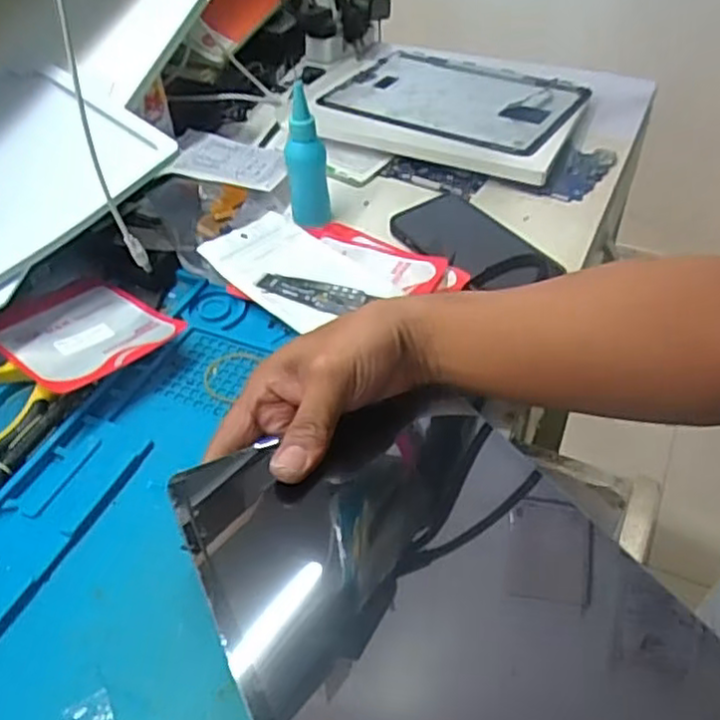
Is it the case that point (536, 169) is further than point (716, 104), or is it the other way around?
point (716, 104)

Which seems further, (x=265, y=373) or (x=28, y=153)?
(x=28, y=153)

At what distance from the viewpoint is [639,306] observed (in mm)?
412

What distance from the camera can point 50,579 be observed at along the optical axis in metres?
0.396

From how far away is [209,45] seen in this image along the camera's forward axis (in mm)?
821

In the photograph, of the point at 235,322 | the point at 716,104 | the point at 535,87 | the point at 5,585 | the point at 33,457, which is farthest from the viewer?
the point at 716,104

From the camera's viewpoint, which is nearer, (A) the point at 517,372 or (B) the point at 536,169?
(A) the point at 517,372

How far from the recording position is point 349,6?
0.909m

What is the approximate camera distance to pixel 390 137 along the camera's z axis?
71.2 cm

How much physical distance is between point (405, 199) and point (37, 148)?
367mm

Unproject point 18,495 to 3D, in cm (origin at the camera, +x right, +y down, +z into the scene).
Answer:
(-21.5, 8.5, 43.6)

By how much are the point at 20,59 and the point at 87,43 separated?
0.093m

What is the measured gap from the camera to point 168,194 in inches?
25.25

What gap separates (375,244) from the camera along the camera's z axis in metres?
0.604

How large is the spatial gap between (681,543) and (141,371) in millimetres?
1051

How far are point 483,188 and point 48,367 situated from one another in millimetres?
407

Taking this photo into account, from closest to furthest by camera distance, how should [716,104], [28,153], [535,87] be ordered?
[28,153], [535,87], [716,104]

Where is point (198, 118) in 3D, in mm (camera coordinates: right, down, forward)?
(-171, -255, 744)

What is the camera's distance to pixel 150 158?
0.568 metres

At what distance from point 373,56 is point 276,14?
12.6 cm

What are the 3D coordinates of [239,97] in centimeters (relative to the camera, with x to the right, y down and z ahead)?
(-12.8, -27.7, 74.5)

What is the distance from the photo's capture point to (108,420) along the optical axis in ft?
1.560

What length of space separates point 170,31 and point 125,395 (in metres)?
0.403
